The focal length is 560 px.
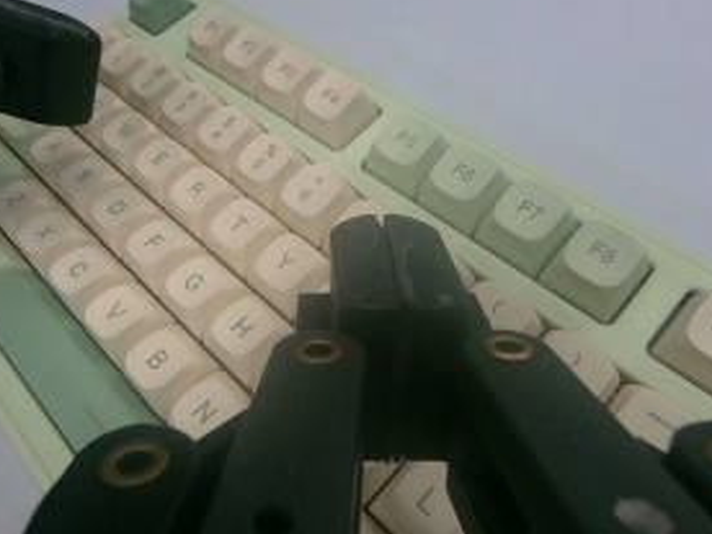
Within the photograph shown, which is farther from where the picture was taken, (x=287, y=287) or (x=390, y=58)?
(x=390, y=58)

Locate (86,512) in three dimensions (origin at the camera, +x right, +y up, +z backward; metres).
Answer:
(-0.024, -0.022, -0.049)

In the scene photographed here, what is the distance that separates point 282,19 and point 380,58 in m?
0.055

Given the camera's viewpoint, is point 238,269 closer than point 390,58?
Yes

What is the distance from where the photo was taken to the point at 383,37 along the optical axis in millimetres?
237

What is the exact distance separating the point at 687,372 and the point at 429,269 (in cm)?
7.1

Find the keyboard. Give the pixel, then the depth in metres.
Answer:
[514,202], 0.134 metres

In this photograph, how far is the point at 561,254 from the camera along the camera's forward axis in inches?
5.02

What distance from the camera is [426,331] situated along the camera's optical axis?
0.247ft

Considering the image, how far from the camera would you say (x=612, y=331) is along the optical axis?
0.412 feet

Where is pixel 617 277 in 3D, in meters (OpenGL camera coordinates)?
(0.056, -0.002, -0.122)

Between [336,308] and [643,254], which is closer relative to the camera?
[336,308]

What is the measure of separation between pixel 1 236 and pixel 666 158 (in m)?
0.211

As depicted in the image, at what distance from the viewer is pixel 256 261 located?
142 mm

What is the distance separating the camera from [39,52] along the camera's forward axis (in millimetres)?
126

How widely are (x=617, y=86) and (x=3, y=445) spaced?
233 mm

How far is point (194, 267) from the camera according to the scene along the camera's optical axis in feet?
0.469

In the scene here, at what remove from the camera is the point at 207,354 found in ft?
0.440
